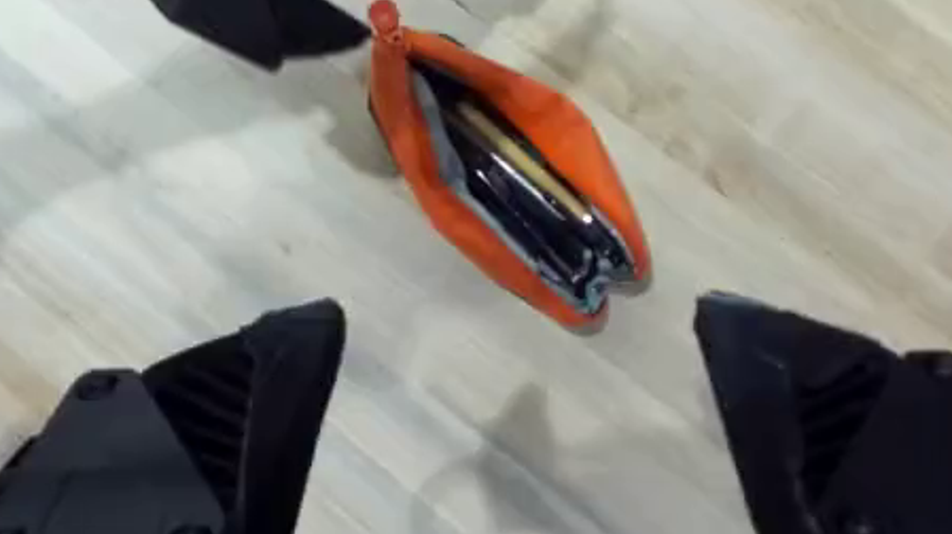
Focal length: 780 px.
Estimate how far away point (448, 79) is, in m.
0.47
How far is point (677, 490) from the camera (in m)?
0.50
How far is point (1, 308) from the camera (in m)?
0.54
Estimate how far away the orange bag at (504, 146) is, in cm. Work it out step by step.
Physical span: about 11.4 cm
Edges: (432, 225), (554, 92)
Span in pixels = sqrt((554 - 432)^2 + (225 - 92)^2) = 180 px
Depth = focal length * physical span / span in pixels = 780 * 11.4 / 180 = 49.4 cm
